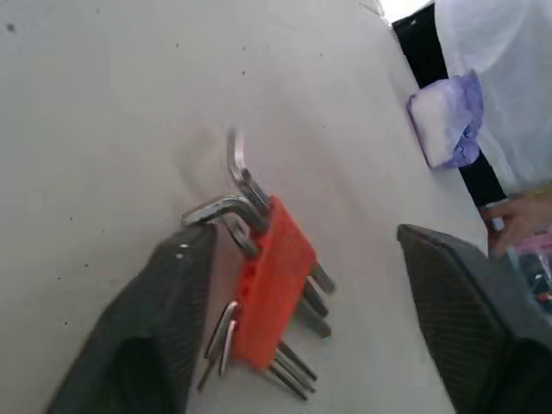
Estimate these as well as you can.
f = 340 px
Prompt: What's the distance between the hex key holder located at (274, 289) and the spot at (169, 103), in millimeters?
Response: 69 millimetres

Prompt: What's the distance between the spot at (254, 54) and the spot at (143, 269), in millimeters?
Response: 123 millimetres

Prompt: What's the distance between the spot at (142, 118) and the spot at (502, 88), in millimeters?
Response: 616 millimetres

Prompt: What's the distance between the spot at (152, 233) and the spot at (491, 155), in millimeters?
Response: 670 millimetres

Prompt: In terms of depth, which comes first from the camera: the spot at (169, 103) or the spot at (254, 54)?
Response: The spot at (169, 103)

